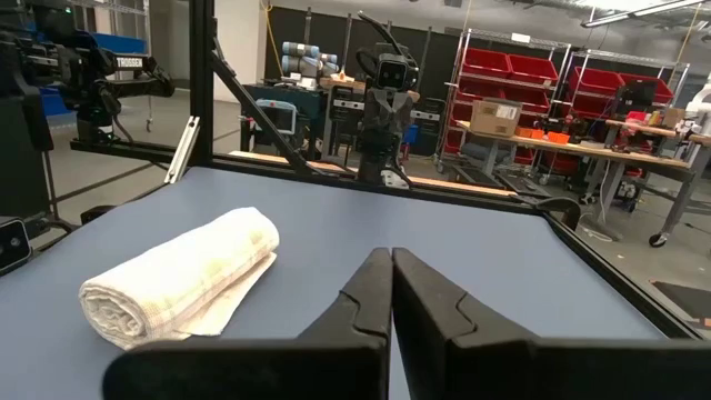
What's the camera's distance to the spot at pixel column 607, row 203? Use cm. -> Roughly 319.0 cm.
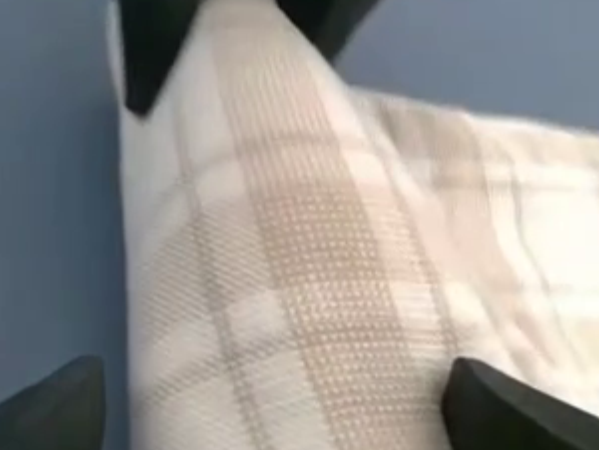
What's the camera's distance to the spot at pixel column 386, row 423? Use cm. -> Roughly 10.3 cm.
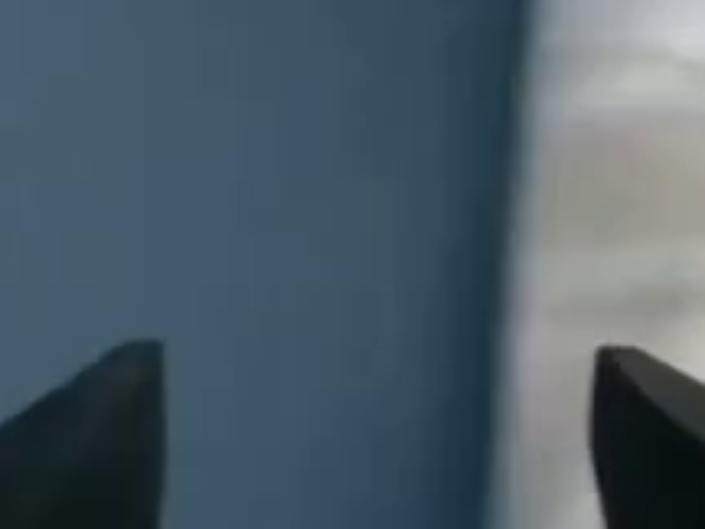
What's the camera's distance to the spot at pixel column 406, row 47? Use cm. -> Roughly 18.2 cm.
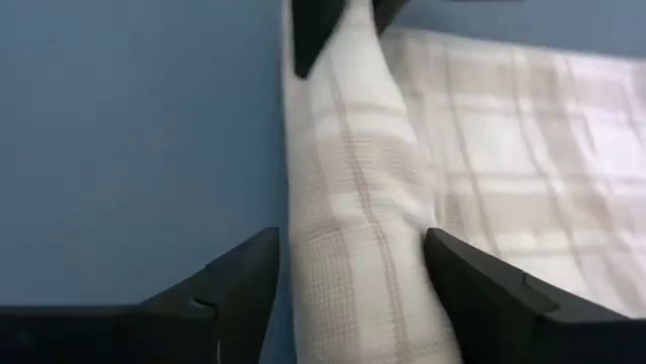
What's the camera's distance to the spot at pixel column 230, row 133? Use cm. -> Roughly 14.5 cm.
